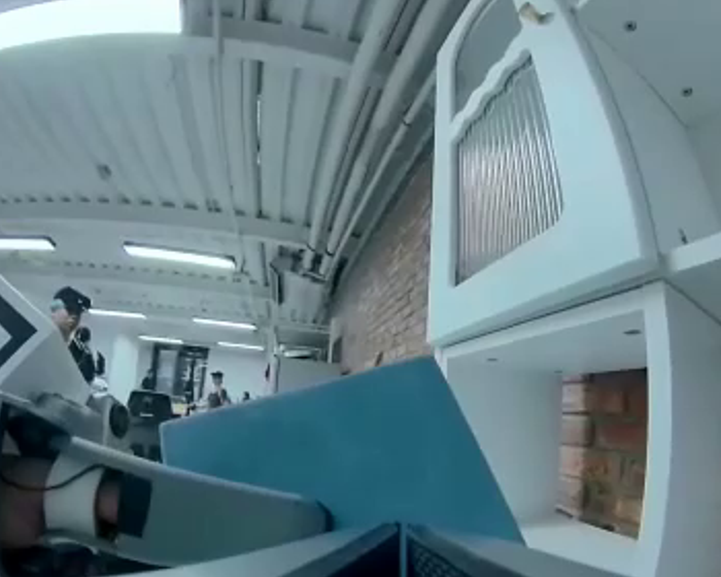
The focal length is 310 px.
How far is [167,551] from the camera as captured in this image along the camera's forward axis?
0.068 meters

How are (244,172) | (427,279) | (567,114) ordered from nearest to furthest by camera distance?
1. (567,114)
2. (427,279)
3. (244,172)

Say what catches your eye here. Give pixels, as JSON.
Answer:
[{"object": "blue cover", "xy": [342, 444]}]

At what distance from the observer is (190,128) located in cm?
213.5

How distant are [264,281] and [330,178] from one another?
68.54 inches

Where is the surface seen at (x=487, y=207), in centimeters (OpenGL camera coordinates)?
(13.9, 9.7, -34.2)

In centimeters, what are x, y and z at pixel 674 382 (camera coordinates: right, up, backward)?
(17.7, -4.2, -11.8)

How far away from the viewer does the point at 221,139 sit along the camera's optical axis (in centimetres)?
223.4

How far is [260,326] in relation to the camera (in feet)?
11.461

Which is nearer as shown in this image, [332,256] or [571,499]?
[571,499]

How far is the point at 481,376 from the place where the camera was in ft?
1.255

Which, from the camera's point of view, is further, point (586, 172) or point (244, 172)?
point (244, 172)

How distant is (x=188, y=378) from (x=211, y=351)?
0.457 metres

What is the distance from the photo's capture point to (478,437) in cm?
35.3

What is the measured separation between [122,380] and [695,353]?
15.393ft

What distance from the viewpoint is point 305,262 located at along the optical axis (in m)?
3.193

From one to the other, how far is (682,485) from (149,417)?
8.740 feet

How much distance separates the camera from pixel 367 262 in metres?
2.437
